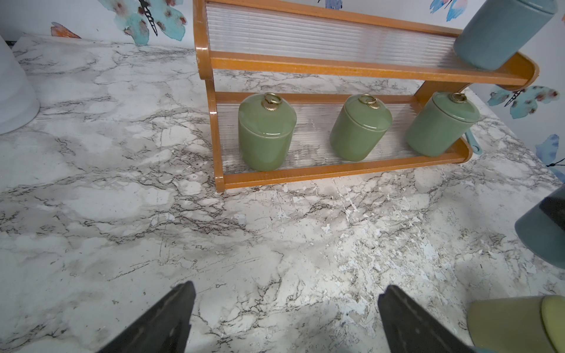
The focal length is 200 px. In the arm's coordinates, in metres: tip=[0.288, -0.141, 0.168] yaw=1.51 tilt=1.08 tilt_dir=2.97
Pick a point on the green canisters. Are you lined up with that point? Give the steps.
Green canisters: at (267, 134)
Where the gripper would land, going straight down: (257, 311)
Error right in the image ≈ -0.009 m, ignoring height (the point only appears right of the landing spot because of the viewpoint)
Error up in the image ≈ 0.162 m
Image right, in the arm's axes = (cos(yaw), sin(yaw)) = (cos(1.51), sin(1.51)) = (0.061, 0.998)
Image up, in the arm's axes = (-sin(yaw), cos(yaw)) = (-0.998, 0.061)
Move = error right · image right + error up · image up = -0.009 · (0.061, 0.998) + 0.162 · (-0.998, 0.061) = (-0.162, 0.001) m
Goal = tip + move = (0.288, -0.141) + (-0.162, 0.001) = (0.126, -0.140) m
Distance to move = √((-0.162)² + 0.001²) = 0.162 m
Lined up (within 0.02 m)? 0.162 ≥ 0.02, so no
